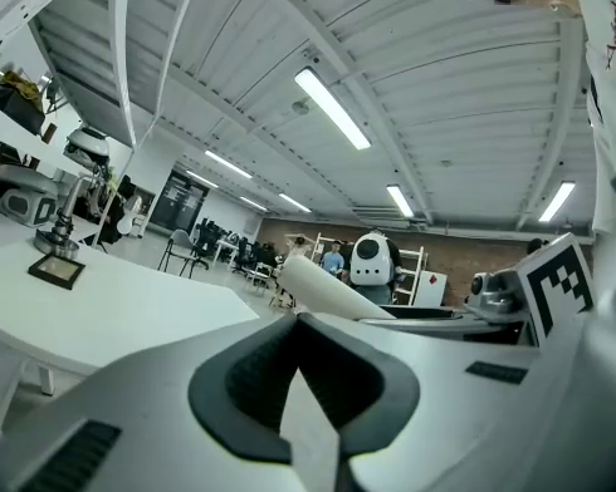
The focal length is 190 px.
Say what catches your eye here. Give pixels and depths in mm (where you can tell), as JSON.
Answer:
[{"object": "roll", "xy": [330, 290], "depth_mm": 163}, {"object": "white table", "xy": [87, 305]}]

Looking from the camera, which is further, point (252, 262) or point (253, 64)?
point (252, 262)

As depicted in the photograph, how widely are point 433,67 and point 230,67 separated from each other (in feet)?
7.451

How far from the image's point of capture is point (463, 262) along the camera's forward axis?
12.008 ft

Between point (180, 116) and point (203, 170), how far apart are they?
62.25 inches

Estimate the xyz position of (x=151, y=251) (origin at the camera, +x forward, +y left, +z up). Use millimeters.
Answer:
(3271, 3224, -224)

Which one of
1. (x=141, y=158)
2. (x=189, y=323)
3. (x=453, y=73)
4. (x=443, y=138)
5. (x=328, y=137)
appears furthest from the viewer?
(x=141, y=158)

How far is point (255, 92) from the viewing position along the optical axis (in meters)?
1.981

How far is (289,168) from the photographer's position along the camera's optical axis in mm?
3961

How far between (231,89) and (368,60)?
1.893 meters

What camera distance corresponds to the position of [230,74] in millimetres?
1725

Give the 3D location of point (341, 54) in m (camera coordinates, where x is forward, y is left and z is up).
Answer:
(1.140, -0.319, 1.633)

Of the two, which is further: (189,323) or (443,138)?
(443,138)

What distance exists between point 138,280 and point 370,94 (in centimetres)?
226.9

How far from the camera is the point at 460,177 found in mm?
2470

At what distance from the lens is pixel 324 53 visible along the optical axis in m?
1.112

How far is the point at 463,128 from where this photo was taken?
1.604m

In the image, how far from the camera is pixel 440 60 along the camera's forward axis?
3.240 ft
